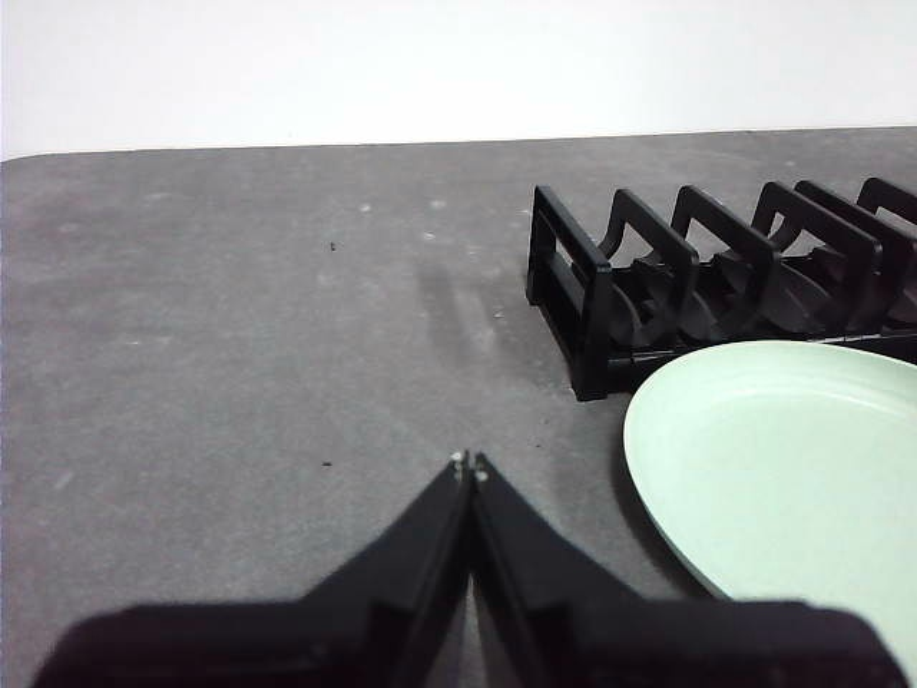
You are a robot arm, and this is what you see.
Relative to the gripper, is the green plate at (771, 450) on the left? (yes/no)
No.
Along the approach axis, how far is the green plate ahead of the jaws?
0.162 metres.
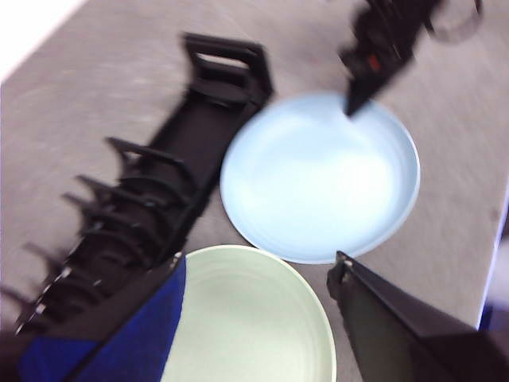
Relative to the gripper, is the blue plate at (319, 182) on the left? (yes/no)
No.
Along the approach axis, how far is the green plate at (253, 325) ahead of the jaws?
0.158 metres.
